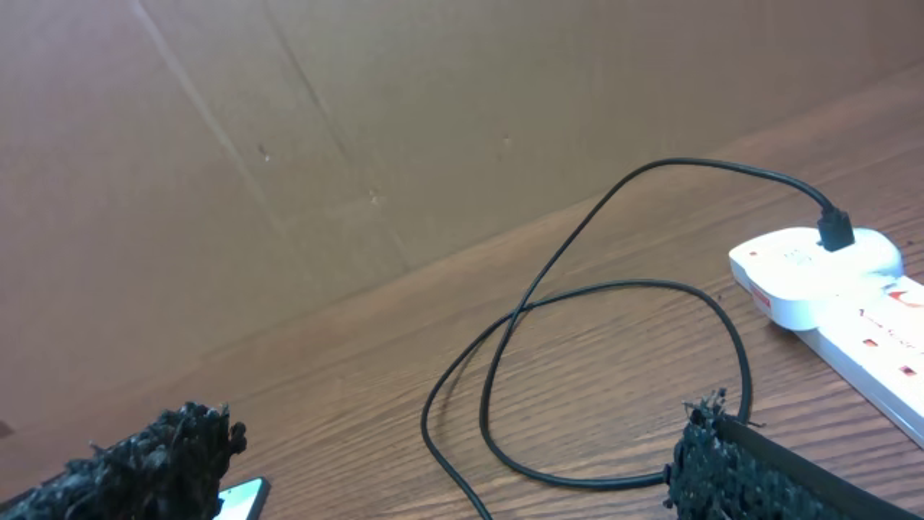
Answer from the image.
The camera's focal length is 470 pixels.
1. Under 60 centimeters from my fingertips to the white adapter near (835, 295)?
yes
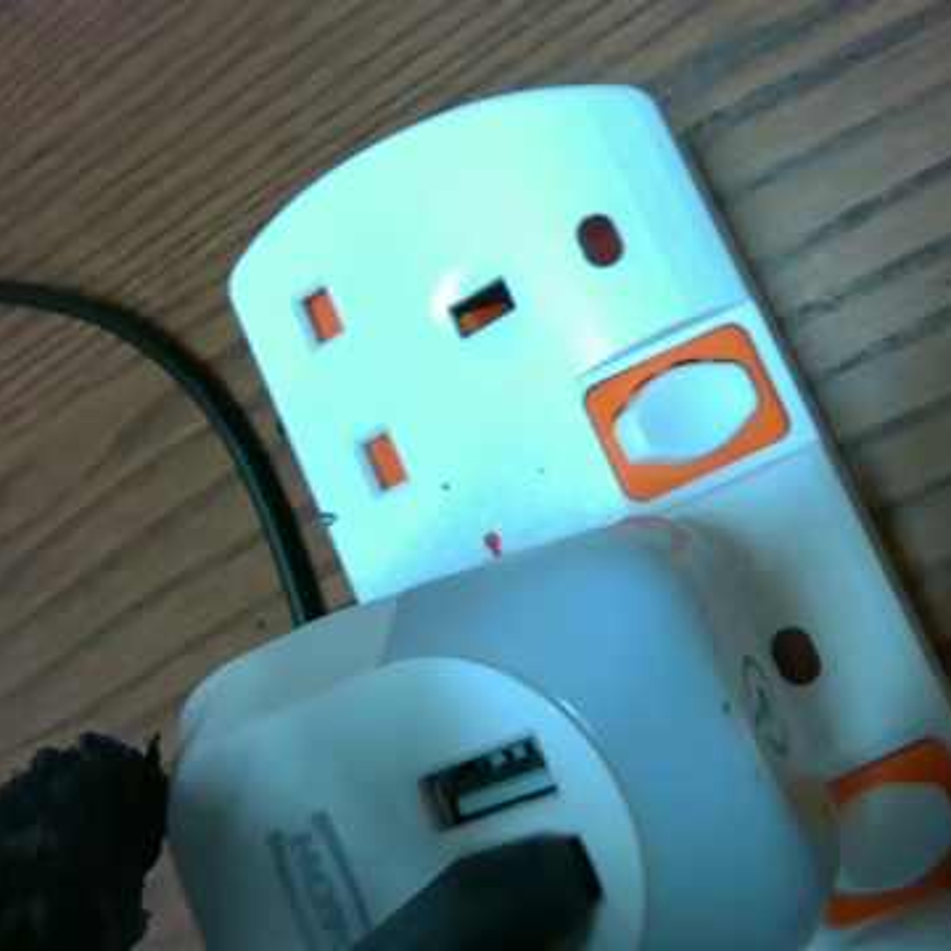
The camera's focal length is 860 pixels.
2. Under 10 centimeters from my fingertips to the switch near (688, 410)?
yes
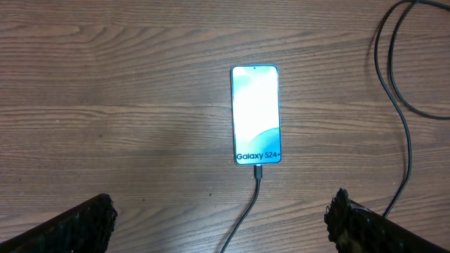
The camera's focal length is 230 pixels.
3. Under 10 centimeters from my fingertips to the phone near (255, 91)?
no
